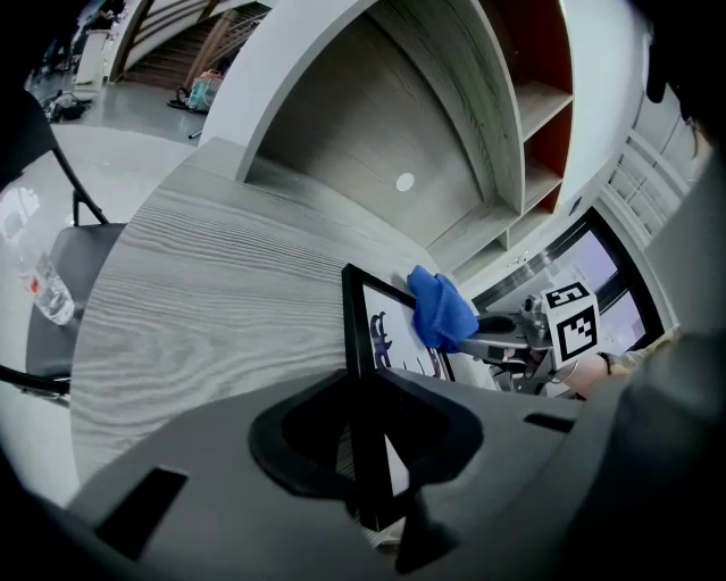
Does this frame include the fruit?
No.

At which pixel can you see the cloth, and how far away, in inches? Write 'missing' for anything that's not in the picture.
[441, 310], 7.4 inches

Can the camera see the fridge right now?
No.

